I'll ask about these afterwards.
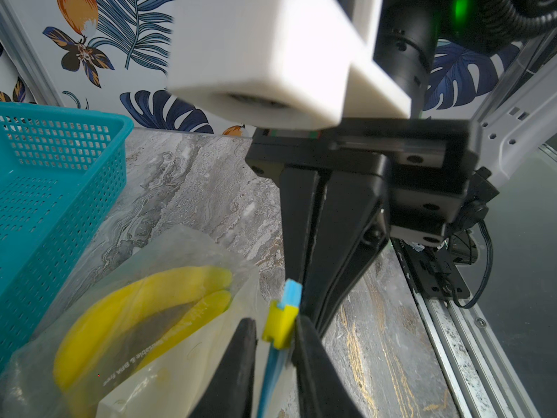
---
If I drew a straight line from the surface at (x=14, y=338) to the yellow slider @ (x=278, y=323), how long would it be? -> 30.8 cm
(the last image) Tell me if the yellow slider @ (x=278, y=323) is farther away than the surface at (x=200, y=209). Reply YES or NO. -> NO
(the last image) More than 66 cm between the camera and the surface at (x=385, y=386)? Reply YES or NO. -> NO
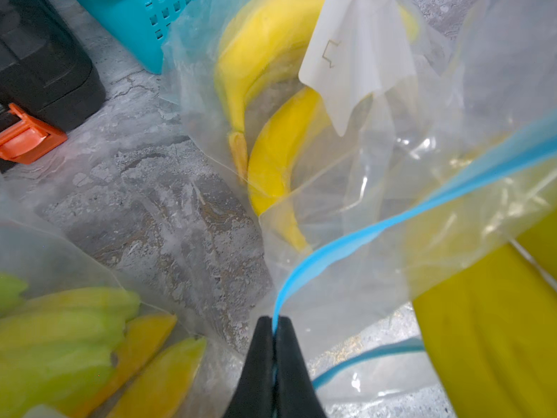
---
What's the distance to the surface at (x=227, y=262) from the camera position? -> 19.2 cm
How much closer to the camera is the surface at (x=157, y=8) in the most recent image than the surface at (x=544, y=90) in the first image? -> 9.7 cm
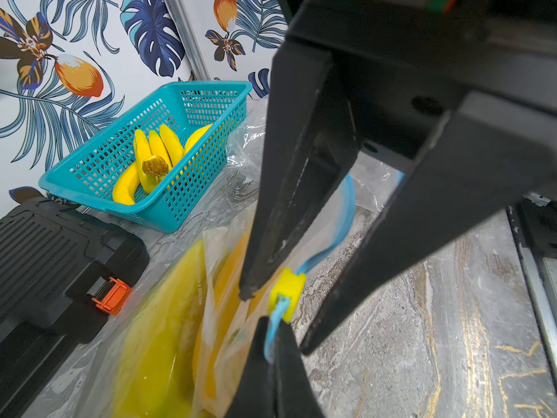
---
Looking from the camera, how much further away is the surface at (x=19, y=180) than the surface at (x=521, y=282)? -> 14.7 cm
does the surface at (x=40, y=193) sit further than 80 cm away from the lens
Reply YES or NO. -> NO
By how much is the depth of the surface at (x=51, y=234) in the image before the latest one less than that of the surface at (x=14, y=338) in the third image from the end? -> 4.9 cm
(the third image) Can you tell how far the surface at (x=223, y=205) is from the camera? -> 43.0 cm
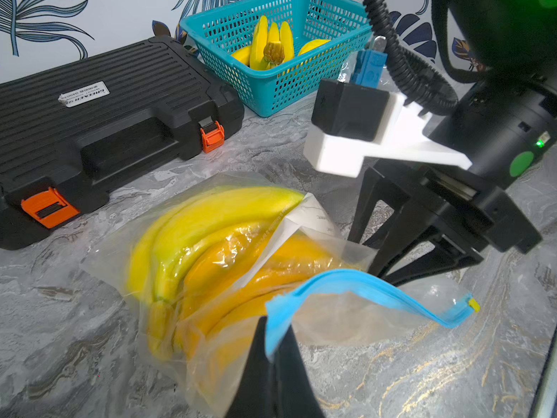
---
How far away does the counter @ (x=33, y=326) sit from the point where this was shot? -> 26.2 cm
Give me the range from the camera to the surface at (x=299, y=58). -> 36.7 cm
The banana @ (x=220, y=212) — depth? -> 23.4 cm
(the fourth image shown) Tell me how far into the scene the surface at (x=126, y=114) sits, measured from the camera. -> 32.9 cm
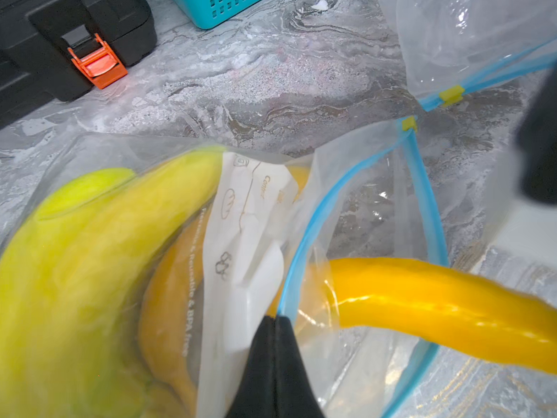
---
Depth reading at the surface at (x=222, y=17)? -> 27.3 cm
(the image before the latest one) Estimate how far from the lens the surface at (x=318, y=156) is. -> 13.4 cm
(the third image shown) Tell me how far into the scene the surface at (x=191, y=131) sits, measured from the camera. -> 61.7 cm
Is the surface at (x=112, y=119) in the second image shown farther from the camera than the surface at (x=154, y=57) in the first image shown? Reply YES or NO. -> NO
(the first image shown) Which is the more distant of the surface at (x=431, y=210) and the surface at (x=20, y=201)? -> the surface at (x=20, y=201)
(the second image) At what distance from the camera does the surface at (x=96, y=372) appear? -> 11.7 cm
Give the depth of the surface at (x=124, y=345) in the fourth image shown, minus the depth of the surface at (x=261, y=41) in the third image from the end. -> -36.6 cm
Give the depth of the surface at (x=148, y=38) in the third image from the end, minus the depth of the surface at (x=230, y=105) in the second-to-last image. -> 24.5 cm
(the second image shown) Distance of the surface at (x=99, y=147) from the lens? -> 20.9 cm
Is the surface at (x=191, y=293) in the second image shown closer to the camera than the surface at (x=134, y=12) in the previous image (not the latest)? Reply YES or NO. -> YES
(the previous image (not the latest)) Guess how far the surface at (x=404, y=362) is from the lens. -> 25.3 cm
